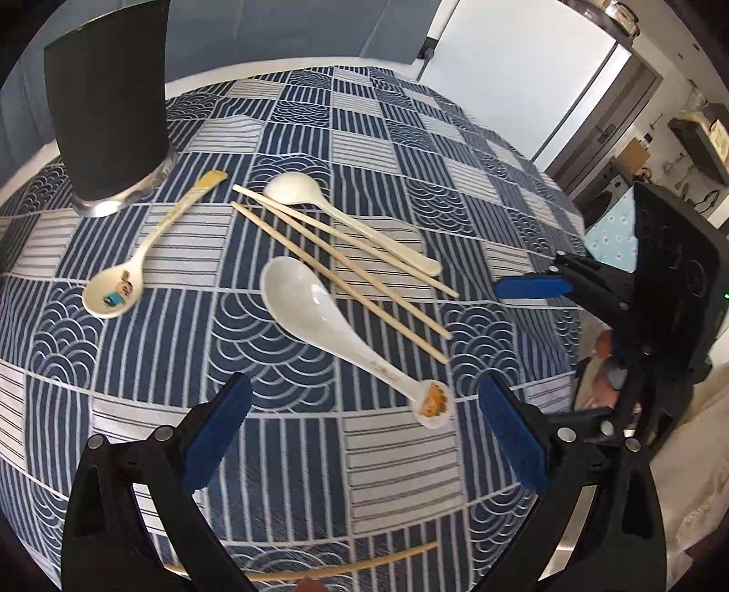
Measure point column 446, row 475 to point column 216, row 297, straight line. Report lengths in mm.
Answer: 175 millimetres
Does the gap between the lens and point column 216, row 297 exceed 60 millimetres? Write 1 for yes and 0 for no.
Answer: 1
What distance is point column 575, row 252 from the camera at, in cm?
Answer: 35 centimetres
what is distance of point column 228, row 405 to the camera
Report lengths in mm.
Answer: 85 millimetres
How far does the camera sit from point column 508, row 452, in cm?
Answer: 8 centimetres
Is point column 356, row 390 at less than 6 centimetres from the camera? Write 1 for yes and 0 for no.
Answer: 0
